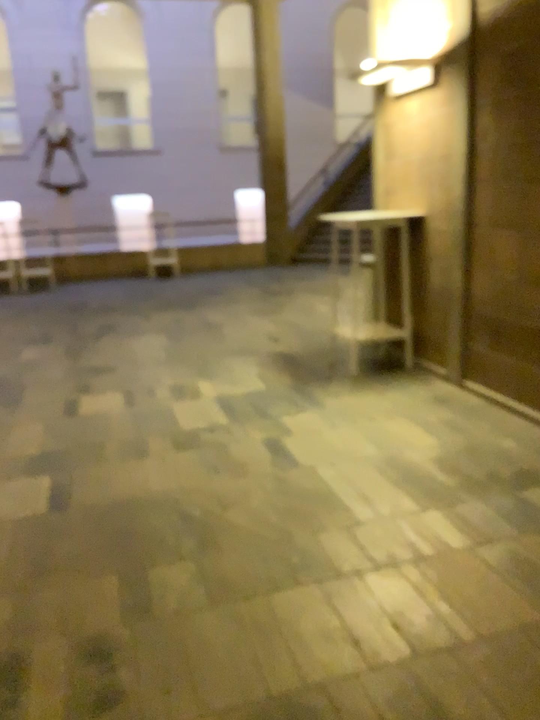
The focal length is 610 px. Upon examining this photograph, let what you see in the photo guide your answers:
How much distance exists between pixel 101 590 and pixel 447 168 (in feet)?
10.7

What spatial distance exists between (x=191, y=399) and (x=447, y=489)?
2028 millimetres

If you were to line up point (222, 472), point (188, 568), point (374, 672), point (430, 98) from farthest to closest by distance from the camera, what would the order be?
point (430, 98) → point (222, 472) → point (188, 568) → point (374, 672)

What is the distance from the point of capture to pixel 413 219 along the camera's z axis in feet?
14.9

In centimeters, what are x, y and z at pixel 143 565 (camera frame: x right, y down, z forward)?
(-48, 82, 235)

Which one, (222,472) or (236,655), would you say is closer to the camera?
(236,655)

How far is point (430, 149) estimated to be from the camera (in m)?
4.17

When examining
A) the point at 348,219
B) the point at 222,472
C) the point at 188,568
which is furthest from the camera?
the point at 348,219

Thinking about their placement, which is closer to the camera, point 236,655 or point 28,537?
point 236,655

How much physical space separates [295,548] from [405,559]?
422 mm

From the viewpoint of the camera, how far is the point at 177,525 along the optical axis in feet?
8.57

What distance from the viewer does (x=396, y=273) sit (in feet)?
15.5

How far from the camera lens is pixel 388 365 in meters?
4.76

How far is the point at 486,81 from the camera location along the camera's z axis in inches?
139

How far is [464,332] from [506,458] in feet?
4.03

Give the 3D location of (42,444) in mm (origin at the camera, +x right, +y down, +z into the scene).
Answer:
(-1341, 546, 3619)

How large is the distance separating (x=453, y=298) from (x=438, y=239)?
444 millimetres

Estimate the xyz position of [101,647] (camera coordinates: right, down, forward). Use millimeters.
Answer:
(-529, 931, 1932)

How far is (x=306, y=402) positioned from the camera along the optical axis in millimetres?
4109

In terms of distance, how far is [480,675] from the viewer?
1741 millimetres

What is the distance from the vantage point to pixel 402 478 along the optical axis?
295 centimetres

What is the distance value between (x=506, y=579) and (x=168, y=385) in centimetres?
298
